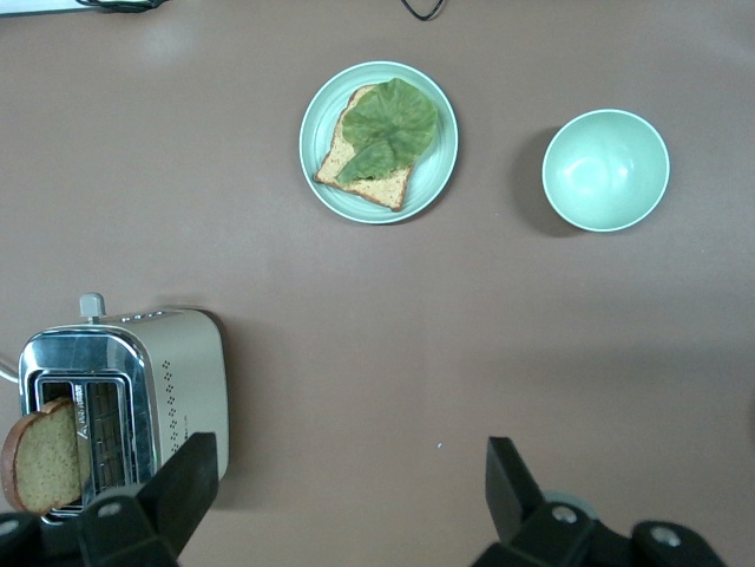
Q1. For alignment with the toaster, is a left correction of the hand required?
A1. yes

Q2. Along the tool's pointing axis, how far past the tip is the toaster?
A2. 29.3 cm

